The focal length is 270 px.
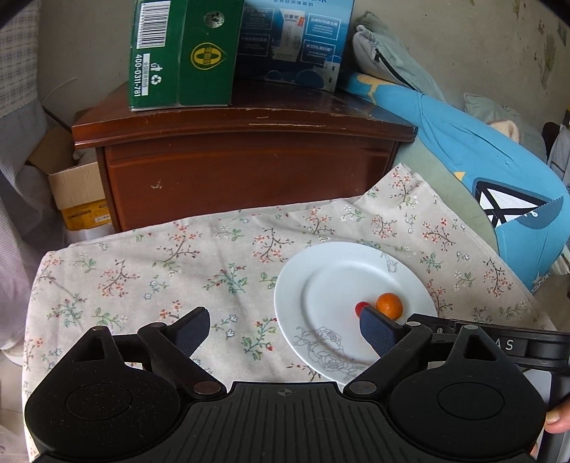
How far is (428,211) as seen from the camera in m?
0.377

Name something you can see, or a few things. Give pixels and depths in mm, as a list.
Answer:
- blue box (292, 39): 412 mm
- floral cloth (185, 256): 320 mm
- mandarin (389, 305): 275 mm
- green milk carton box (182, 53): 201 mm

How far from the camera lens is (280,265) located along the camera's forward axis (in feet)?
1.104

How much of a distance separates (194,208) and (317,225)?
0.185m

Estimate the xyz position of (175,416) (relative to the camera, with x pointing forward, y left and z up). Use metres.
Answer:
(0.047, 0.025, -0.038)

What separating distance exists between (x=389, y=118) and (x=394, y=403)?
0.426 m

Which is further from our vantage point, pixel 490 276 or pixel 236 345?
pixel 490 276

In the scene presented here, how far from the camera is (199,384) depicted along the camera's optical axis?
0.202 feet

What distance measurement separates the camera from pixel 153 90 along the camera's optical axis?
21.8 centimetres

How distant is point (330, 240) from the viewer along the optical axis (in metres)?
0.374

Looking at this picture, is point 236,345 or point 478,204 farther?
point 478,204

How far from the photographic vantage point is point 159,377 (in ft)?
0.198

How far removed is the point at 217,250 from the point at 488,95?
130.5 cm

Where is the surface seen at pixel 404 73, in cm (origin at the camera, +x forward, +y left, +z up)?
(38.7, -22.4, 32.5)

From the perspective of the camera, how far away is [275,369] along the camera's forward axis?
0.236 m

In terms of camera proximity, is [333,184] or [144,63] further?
[333,184]

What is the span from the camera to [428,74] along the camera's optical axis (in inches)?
16.28

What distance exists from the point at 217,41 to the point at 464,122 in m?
0.347
